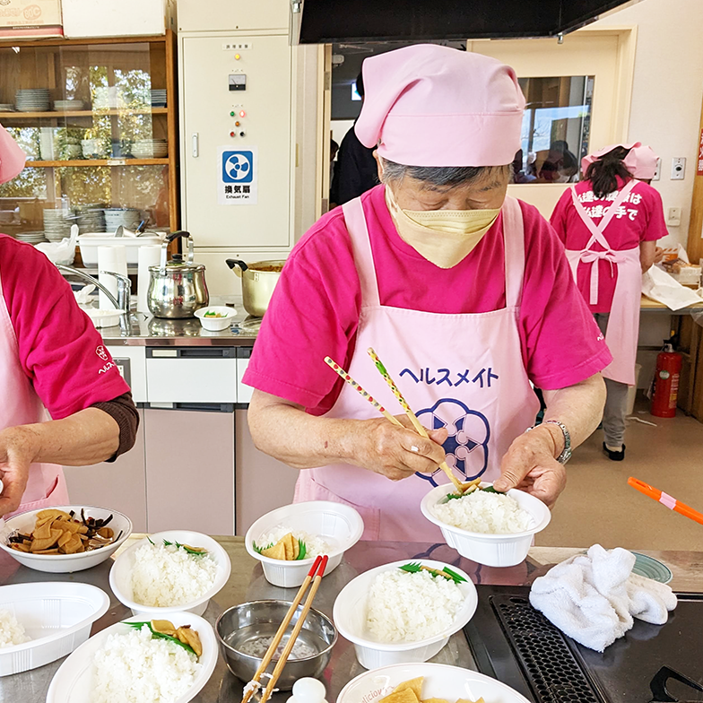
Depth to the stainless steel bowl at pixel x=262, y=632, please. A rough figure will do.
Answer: 116 centimeters.
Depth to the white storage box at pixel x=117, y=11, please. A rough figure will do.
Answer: 381 centimeters.
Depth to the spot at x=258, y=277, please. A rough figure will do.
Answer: 271 centimeters.
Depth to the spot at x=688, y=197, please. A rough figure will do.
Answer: 421 centimeters.
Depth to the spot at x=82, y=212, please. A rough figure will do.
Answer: 427 centimeters.
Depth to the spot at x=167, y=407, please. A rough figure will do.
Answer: 265 centimeters.
